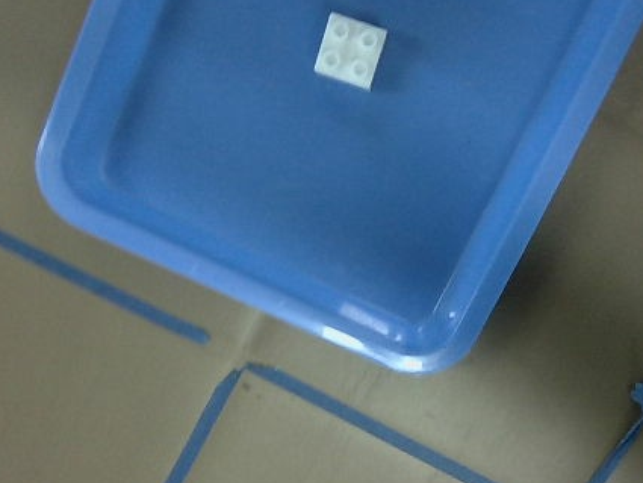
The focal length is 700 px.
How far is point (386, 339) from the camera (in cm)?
41.0
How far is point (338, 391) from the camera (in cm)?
44.1
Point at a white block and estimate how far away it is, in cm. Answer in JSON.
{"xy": [351, 44], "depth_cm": 37.8}
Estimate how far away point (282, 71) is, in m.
0.400
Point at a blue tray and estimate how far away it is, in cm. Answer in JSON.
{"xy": [371, 217], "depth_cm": 41.7}
